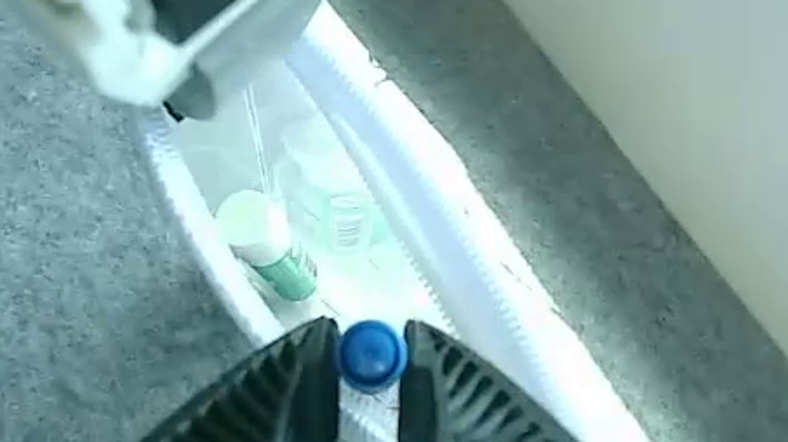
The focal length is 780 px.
<question>How wide does the hand have to open to take the blue-capped pen?</question>
<answer>roughly 0.4 in</answer>
<question>Could you estimate how far the blue-capped pen is from the camera?</question>
<answer>roughly 5.0 in</answer>
